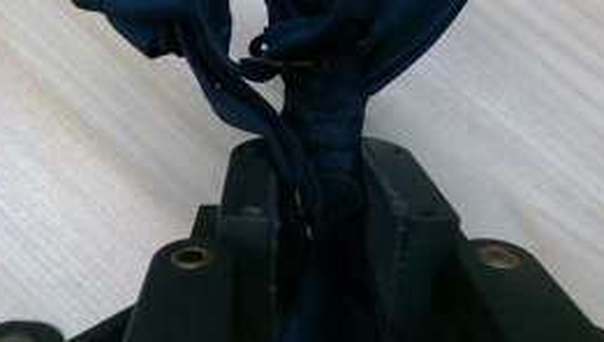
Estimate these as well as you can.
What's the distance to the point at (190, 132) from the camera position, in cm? Approximately 16.1cm.
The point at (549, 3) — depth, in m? Approximately 0.170m.
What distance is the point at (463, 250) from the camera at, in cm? Approximately 7.5cm.
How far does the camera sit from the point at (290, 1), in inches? Approximately 3.7in.
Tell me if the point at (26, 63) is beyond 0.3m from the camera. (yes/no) No.
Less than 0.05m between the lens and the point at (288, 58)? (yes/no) No.
